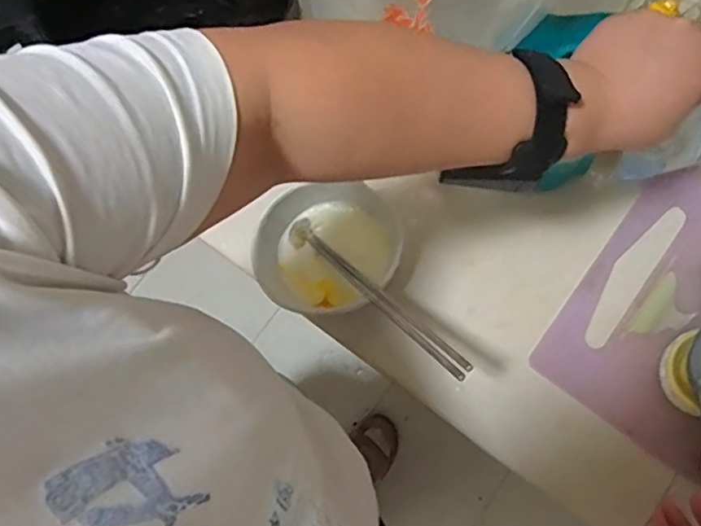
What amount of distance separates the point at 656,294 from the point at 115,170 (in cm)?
45.6

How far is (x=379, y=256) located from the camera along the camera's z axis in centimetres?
54.8

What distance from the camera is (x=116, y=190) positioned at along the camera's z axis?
21.3 cm

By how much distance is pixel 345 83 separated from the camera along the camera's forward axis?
267mm

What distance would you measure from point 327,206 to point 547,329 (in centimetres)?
22.9

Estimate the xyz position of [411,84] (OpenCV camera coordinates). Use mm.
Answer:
(29, -83, 276)

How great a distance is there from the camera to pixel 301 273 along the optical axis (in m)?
0.55

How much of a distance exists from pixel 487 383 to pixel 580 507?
130mm

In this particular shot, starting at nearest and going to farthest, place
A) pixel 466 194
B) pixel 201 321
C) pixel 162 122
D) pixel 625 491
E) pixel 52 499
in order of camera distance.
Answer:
pixel 52 499, pixel 162 122, pixel 201 321, pixel 625 491, pixel 466 194

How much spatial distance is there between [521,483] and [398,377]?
0.80 m

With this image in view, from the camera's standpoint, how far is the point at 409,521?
1253 millimetres

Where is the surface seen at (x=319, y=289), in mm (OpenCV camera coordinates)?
(-26, 24, 540)

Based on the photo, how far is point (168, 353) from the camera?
230mm

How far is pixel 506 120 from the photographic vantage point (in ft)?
1.00

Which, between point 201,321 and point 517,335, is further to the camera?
point 517,335

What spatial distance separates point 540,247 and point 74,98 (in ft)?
1.42

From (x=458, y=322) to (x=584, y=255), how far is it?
0.13 meters

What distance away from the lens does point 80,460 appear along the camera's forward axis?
0.620 feet

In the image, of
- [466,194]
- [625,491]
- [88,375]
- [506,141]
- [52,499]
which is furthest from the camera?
[466,194]

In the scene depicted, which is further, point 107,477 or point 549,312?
point 549,312

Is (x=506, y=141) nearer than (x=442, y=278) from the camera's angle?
Yes

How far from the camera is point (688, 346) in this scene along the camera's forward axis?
458mm

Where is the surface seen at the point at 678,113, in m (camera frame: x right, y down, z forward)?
(0.197, -0.090, 0.336)
